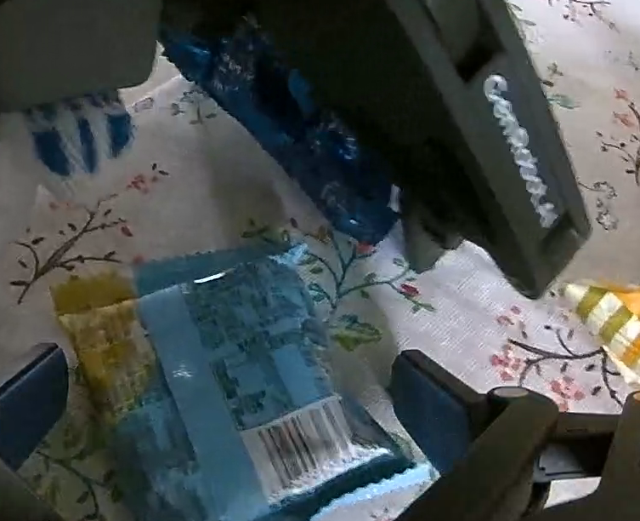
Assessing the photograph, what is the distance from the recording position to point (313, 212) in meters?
0.188

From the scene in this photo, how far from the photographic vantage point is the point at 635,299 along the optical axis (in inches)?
5.45

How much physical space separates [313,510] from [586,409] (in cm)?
8.4

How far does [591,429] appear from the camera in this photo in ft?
0.286

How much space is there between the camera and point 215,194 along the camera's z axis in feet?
0.614

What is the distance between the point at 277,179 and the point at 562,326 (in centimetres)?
9.8

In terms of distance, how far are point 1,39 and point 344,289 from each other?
0.114 meters

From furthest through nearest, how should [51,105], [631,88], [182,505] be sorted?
[631,88] > [182,505] > [51,105]

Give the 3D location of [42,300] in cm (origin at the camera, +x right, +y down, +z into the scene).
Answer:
(-7.5, 1.2, 16.0)

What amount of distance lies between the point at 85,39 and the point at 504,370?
13.3 centimetres

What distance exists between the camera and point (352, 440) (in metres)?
0.134

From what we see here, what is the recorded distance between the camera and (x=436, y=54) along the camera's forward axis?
8.4 centimetres

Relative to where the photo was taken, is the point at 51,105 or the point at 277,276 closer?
the point at 51,105

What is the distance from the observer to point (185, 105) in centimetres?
20.8

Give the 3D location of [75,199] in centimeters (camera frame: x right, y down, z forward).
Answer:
(-7.3, -1.8, 17.9)

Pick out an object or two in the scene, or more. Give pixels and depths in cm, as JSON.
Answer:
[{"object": "light-blue wrapper", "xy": [240, 378], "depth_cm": 13.5}]

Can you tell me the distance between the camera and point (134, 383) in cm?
13.4

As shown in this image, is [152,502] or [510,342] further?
[510,342]
